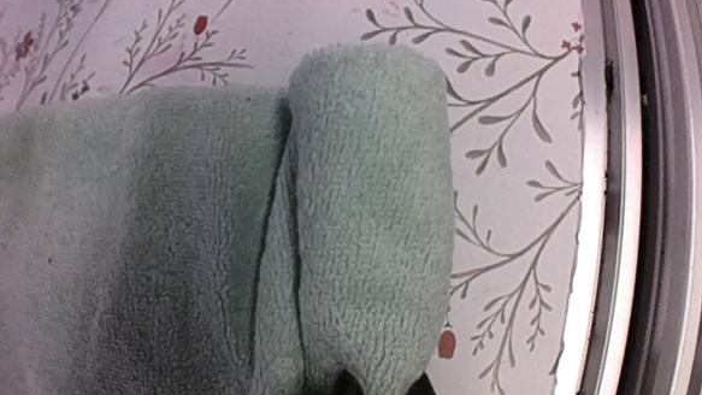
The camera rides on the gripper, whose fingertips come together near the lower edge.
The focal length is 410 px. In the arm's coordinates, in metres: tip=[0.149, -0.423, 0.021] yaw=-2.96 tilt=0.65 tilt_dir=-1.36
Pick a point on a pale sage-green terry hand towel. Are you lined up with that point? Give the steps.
Pale sage-green terry hand towel: at (225, 247)
Going straight down, the gripper lands at: (383, 388)
Offset right in the image: about -0.040 m
Offset up in the image: about 0.035 m
Image right, in the arm's axes = (cos(yaw), sin(yaw)) = (cos(-2.96), sin(-2.96)) = (-0.984, -0.181)
Image up, in the arm's axes = (-sin(yaw), cos(yaw)) = (0.181, -0.984)
Move = offset right * image right + offset up * image up = -0.040 * (-0.984, -0.181) + 0.035 * (0.181, -0.984) = (0.046, -0.027) m
Goal = tip + move = (0.149, -0.423) + (0.046, -0.027) = (0.195, -0.450) m
Distance to move = sqrt(0.046^2 + (-0.027)^2) = 0.053 m
Lined up (within 0.02 m)? 0.053 >= 0.02, so no
